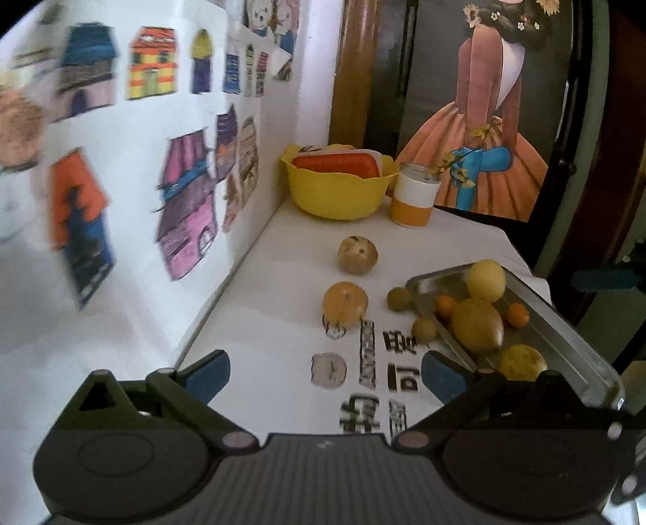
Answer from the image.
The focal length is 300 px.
Camera-to-surface at (294, 36) range?
Options: 38.0 centimeters | 11.7 centimeters | 21.1 centimeters
38.0 centimeters

Which of these is closer to the viewer: the surface at (395, 154) or the surface at (469, 431)?
Options: the surface at (395, 154) | the surface at (469, 431)
the surface at (469, 431)

what depth is the surface at (434, 326) at
Options: 5.1 centimeters | 16.5 centimeters | 29.7 centimeters | 9.2 centimeters
29.7 centimeters

Give the 3D distance separating the surface at (294, 36) and the surface at (395, 154).
Options: 30.0 centimeters | 10.8 centimeters | 50.1 centimeters | 18.0 centimeters
50.1 centimeters

Between the surface at (291, 68) and the surface at (349, 309), which is nearer the lens?
Options: the surface at (349, 309) | the surface at (291, 68)
the surface at (349, 309)

